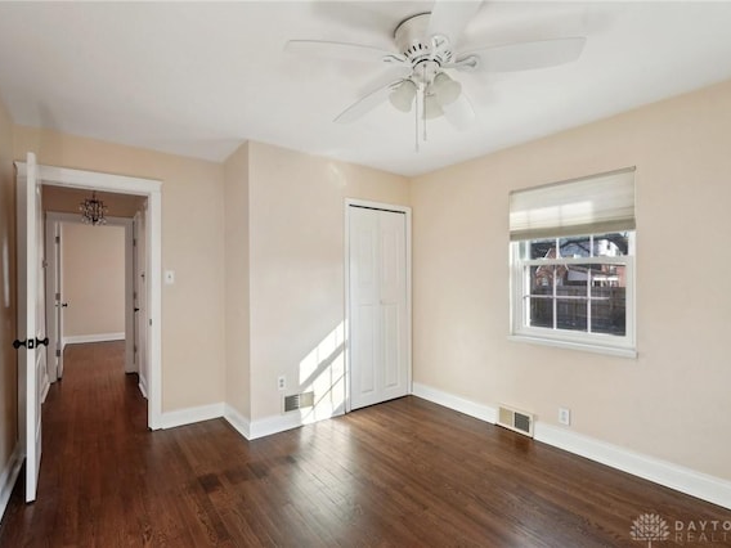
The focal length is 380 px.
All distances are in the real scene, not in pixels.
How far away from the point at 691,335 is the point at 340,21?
2700 mm

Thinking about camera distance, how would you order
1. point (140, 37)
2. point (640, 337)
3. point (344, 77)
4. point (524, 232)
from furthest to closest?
point (524, 232)
point (640, 337)
point (344, 77)
point (140, 37)

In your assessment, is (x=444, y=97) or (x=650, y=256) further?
(x=650, y=256)

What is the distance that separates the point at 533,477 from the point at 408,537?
1.06m

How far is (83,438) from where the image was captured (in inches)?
121

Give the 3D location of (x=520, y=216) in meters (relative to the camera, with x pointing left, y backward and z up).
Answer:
(-1.34, -3.25, 0.50)

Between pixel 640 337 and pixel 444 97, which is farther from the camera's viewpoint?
pixel 640 337

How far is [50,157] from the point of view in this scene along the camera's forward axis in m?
2.87

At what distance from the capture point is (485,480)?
2.47 m

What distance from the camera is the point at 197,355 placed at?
11.5 feet

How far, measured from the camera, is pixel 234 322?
11.2ft

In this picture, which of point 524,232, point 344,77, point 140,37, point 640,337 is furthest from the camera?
point 524,232

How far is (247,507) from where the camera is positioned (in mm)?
2185

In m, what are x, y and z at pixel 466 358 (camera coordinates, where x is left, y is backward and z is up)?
(-0.99, -3.70, -0.83)

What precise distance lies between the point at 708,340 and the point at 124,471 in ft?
12.7

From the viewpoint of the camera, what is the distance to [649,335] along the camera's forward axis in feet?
8.25

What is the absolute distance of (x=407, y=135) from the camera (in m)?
3.08

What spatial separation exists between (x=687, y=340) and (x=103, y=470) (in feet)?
13.0

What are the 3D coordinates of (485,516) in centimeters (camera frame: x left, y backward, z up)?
(-67, -211, -136)

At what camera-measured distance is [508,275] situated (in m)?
3.34

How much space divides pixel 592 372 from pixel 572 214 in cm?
120

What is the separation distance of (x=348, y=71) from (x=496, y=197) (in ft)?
6.27

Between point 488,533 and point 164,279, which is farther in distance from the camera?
point 164,279
